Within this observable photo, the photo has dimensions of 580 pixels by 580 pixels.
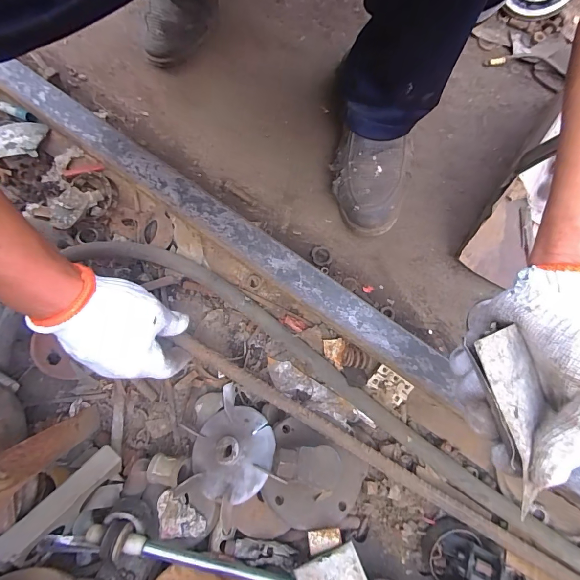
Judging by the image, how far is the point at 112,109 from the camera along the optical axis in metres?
0.521

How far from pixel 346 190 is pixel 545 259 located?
10.30 inches

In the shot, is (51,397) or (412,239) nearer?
(51,397)

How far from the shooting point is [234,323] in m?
0.438

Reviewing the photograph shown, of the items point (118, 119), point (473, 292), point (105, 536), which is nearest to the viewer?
point (105, 536)

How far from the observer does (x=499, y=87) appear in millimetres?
535

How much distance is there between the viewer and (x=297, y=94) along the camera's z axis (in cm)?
53.8

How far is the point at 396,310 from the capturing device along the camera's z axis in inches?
18.01

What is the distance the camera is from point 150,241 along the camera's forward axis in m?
0.455

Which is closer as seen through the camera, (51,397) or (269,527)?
(269,527)

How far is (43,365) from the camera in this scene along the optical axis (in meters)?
0.404

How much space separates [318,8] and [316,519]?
0.716 meters

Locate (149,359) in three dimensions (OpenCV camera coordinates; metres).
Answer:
(-0.129, 0.063, 0.325)

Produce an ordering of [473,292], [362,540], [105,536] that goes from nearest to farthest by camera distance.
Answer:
[105,536]
[362,540]
[473,292]

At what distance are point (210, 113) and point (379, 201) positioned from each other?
285mm

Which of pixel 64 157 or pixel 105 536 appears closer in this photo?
pixel 105 536

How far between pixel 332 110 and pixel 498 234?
289mm

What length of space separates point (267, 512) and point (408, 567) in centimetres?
16.2

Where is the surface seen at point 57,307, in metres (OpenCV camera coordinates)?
(-0.175, 0.013, 0.267)

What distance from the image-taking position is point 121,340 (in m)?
0.306

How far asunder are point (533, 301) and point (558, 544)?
0.299 metres

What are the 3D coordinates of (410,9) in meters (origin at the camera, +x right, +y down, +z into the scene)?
(0.101, -0.236, 0.298)

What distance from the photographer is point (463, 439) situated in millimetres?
406
